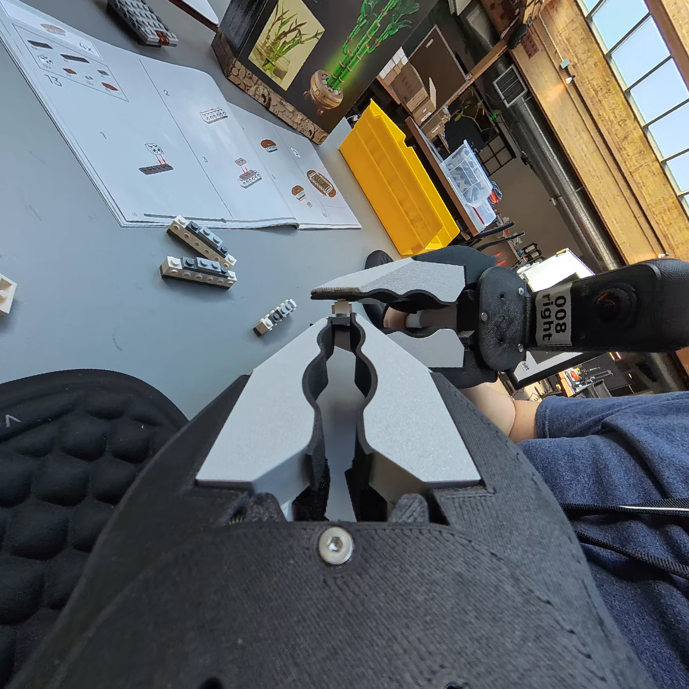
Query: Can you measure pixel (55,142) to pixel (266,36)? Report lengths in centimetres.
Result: Best guess: 31.8 centimetres.
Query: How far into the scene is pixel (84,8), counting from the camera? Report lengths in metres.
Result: About 0.242 metres from the camera.
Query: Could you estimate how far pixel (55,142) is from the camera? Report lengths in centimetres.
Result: Looks like 17.8 centimetres.
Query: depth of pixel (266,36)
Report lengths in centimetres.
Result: 35.3 centimetres, roughly.
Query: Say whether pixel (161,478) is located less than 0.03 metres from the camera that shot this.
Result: no
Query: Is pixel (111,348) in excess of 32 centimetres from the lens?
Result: no
